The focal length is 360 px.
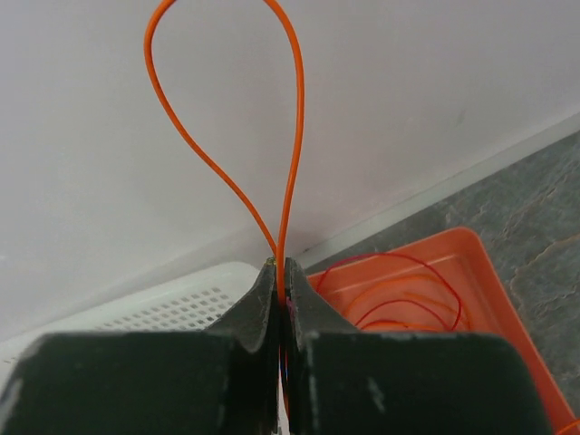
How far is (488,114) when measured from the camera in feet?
1.040

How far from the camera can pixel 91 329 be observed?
0.332 metres

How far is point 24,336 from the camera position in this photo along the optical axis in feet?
1.112

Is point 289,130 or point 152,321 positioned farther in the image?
point 152,321

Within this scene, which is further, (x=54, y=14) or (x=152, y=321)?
(x=152, y=321)

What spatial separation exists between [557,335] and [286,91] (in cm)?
29.0

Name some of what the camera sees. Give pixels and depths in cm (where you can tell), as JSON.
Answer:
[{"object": "thin orange wire", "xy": [299, 136]}, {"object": "tray", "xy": [471, 263], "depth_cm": 31.5}]

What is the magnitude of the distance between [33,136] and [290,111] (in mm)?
151

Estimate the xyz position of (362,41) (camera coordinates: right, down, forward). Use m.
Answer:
(0.045, -0.108, 0.214)

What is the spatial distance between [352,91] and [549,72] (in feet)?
0.622

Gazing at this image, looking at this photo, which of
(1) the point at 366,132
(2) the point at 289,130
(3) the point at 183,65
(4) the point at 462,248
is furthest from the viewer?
(4) the point at 462,248

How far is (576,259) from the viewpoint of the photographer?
0.304 m

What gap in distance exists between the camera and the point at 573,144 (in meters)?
0.347

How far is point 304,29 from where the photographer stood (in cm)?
19.6

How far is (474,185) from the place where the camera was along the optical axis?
36.2 centimetres

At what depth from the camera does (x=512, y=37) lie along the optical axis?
252 millimetres

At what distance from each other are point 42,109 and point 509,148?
1.325 ft

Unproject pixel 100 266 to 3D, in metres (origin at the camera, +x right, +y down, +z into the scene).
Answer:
(-0.165, 0.042, 0.307)
